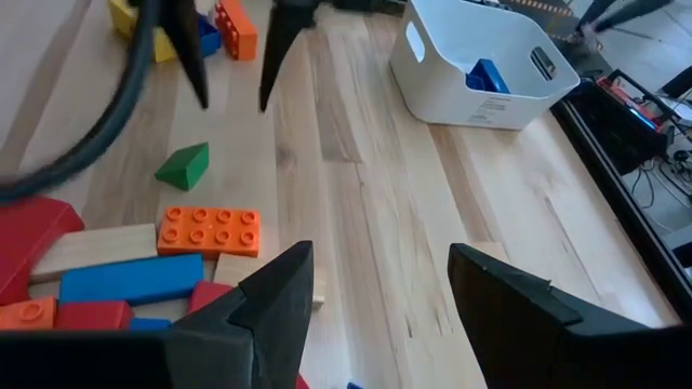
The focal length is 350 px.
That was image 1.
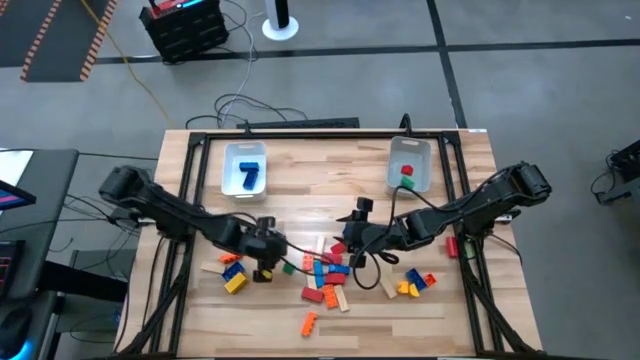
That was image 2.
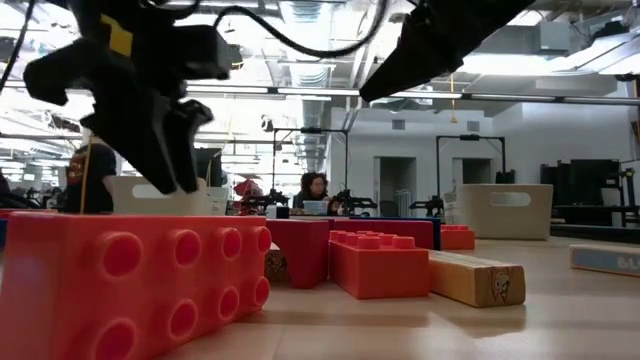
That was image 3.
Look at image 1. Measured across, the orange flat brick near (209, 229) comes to 1.4 inches.
